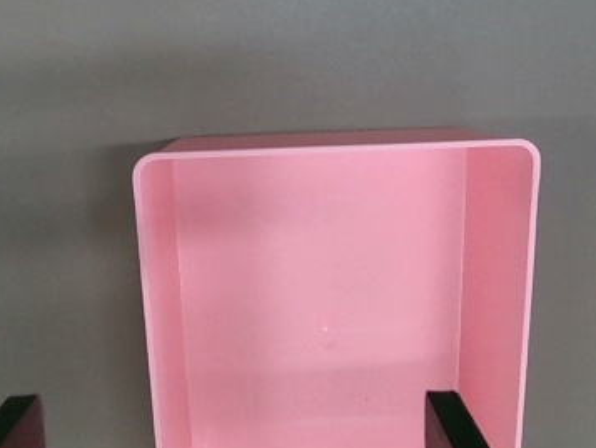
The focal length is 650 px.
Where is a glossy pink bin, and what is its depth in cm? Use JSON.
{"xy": [331, 274], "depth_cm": 49.8}
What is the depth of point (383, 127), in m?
0.476
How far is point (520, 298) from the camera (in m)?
0.416
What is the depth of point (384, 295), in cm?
50.4
